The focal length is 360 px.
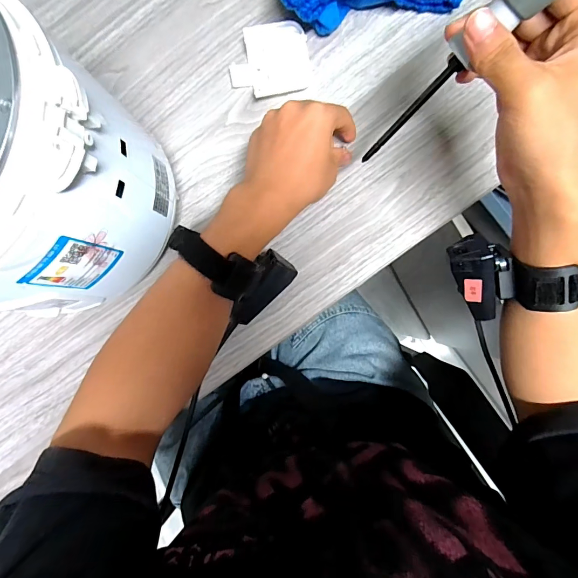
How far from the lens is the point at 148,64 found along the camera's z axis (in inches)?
15.54

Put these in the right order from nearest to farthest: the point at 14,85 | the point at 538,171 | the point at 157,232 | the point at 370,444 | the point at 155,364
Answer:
the point at 14,85
the point at 538,171
the point at 155,364
the point at 157,232
the point at 370,444

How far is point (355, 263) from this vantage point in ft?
1.142

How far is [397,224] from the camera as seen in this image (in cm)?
34.6

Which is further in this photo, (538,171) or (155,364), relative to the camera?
(155,364)

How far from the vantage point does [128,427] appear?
0.261 metres

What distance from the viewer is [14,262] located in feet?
0.704

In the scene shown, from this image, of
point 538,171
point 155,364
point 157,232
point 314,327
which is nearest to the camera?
point 538,171

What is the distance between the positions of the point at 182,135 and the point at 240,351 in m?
0.234

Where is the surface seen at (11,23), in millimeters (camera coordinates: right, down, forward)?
(-153, -146, 199)

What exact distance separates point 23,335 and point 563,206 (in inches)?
19.39

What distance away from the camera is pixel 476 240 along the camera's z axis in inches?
10.91

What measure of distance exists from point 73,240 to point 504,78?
0.278m

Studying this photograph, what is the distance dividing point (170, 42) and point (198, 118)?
0.097 meters

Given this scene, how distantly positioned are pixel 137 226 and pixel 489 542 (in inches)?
12.80

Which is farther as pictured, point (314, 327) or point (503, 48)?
point (314, 327)

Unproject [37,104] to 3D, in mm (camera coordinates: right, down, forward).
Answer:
(-131, -96, 188)

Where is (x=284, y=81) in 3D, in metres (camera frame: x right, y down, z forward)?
(-0.005, -0.210, 0.364)

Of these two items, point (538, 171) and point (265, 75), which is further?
point (265, 75)

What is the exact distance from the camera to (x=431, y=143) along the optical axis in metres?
0.347

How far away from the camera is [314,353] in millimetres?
538

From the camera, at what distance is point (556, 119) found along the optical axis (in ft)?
0.646

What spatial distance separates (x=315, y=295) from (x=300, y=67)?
0.759 feet
